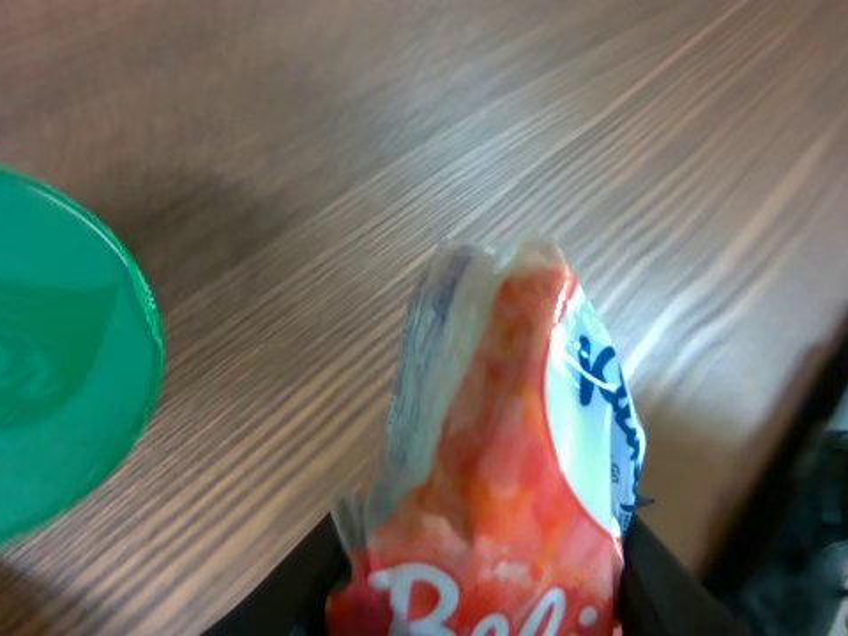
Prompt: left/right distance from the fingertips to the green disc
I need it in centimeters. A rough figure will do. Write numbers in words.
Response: Left seven centimetres.

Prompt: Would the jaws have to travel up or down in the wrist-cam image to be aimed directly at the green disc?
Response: Up.

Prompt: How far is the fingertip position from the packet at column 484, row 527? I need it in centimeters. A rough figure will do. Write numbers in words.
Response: Three centimetres.

